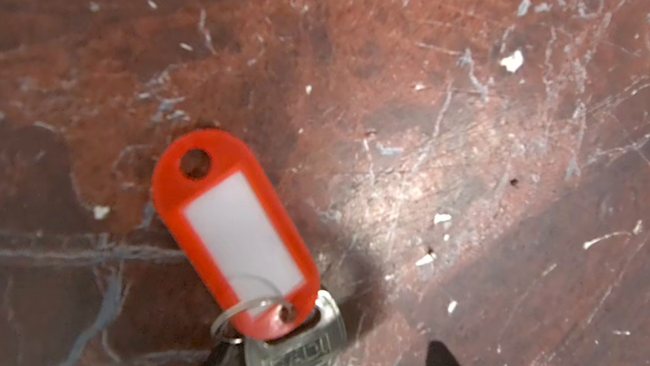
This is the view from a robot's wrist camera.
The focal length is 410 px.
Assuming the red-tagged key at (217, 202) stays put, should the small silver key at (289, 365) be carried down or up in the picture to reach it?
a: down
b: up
b
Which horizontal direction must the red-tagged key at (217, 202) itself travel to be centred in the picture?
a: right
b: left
a
